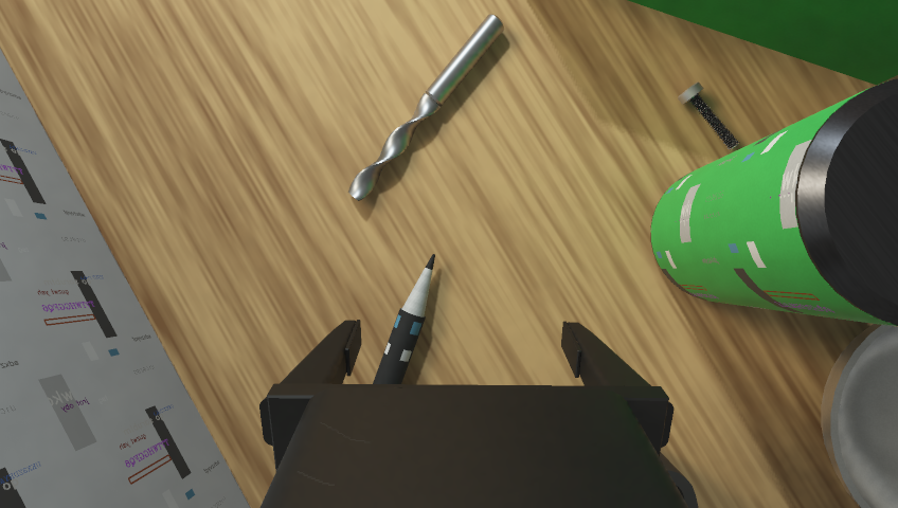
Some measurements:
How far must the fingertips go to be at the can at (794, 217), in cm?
My estimate: 10.5 centimeters.
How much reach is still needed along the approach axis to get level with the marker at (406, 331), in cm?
About 5.8 centimeters.
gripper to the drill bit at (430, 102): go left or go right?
Left, as far as I can tell.
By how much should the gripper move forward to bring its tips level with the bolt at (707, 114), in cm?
Around 8.9 centimeters forward.
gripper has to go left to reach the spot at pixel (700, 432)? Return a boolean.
false
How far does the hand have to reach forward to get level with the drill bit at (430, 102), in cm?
Roughly 10.1 centimeters ahead of the tips.
